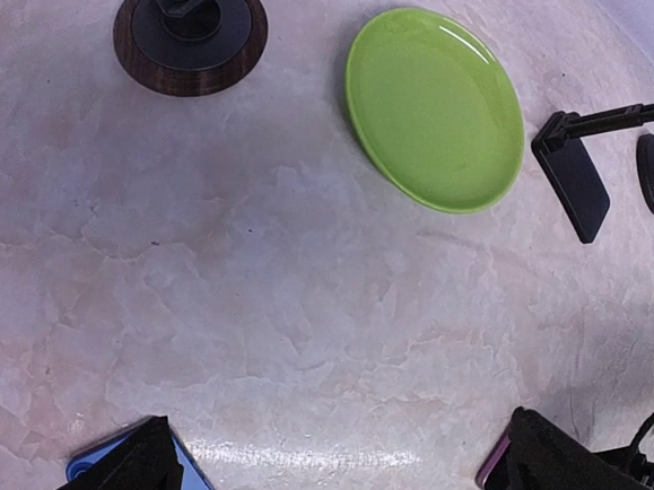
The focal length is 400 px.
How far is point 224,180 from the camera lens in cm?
21.1

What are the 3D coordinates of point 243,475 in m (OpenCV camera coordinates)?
(-0.049, 0.134, 0.202)

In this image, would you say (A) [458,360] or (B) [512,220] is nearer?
(A) [458,360]

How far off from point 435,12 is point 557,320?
0.887ft

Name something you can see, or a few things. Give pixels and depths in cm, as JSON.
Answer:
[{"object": "empty black folding phone stand", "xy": [572, 182], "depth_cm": 31.1}]

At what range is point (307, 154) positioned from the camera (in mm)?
230

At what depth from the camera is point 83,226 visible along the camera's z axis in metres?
0.182

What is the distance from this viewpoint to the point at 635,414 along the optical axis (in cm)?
36.6

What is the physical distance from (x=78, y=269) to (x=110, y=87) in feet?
0.331

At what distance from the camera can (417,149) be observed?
25.2 cm

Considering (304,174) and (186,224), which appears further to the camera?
(304,174)

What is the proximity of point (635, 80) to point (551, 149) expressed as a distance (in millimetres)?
316

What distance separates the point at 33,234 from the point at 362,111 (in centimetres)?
20.0

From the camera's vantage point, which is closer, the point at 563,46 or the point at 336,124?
the point at 336,124

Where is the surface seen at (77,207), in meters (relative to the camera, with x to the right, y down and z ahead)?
(-0.131, -0.020, 0.181)

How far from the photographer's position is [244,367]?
0.684 feet

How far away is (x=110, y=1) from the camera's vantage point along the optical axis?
0.189m

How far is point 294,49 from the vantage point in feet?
0.757
